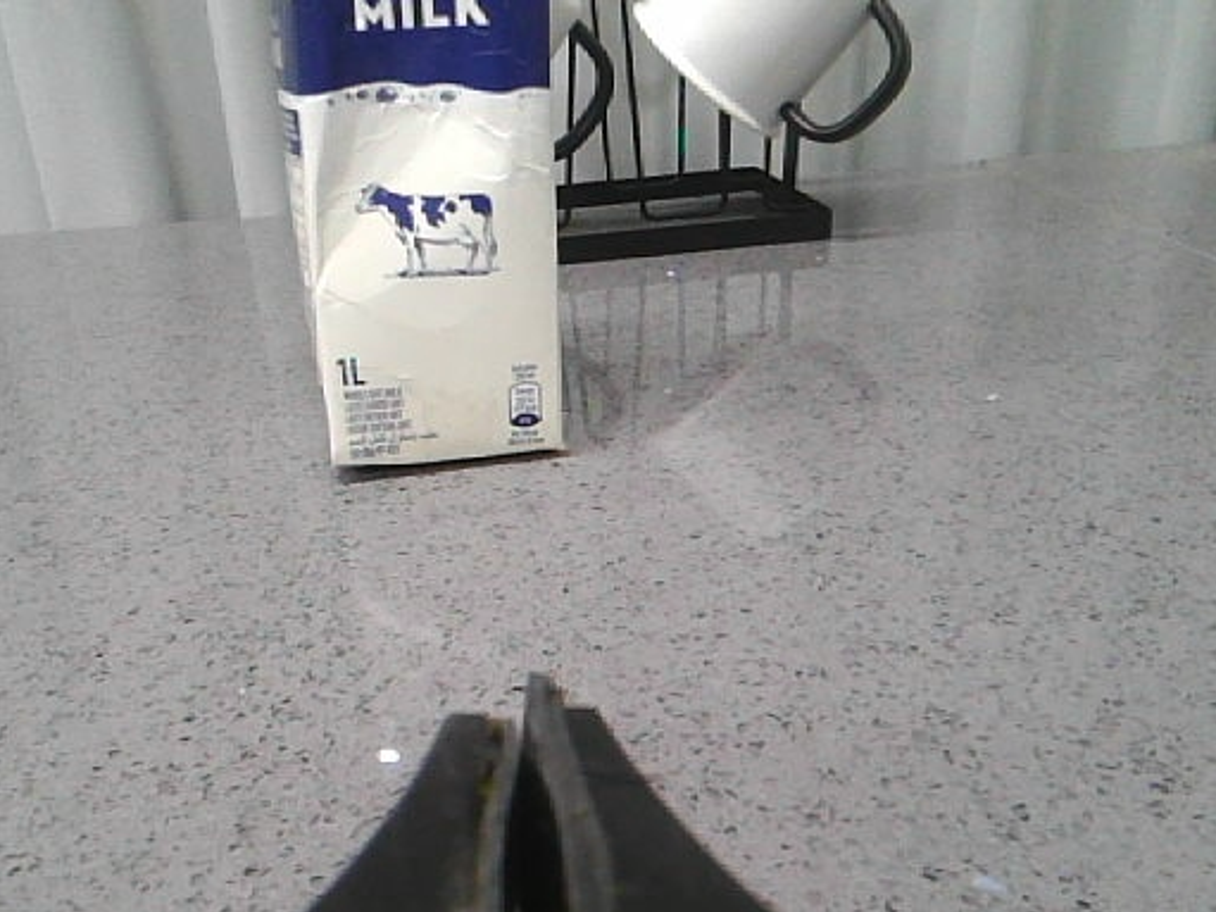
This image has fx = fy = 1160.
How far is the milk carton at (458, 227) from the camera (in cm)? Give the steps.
Physical size ≈ 7.2 cm
Endpoints: (297, 233), (552, 224)
Apparent size = √((552 - 297)² + (233 - 224)²) = 255 px
Depth = focal length · physical size / apparent size = 1160 · 7.2 / 255 = 32.8 cm
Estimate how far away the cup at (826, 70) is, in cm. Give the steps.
Physical size ≈ 10.2 cm
Endpoints: (679, 70), (907, 70)
Apparent size = 907 - 679 = 228 px
Depth = focal length · physical size / apparent size = 1160 · 10.2 / 228 = 51.9 cm
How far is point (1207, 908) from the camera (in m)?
0.190
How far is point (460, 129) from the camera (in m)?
0.321
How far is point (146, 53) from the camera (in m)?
0.716
